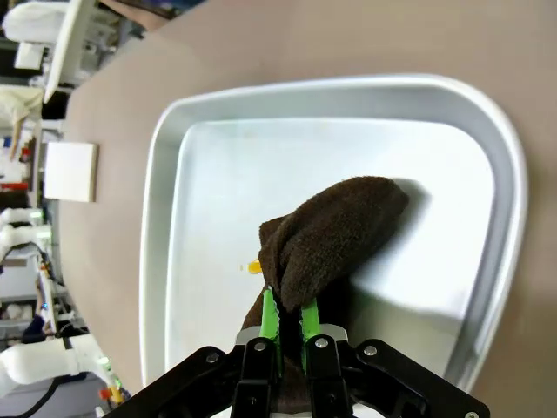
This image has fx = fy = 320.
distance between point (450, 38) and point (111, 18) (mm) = 4256
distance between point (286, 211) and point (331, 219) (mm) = 78
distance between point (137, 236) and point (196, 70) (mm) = 218
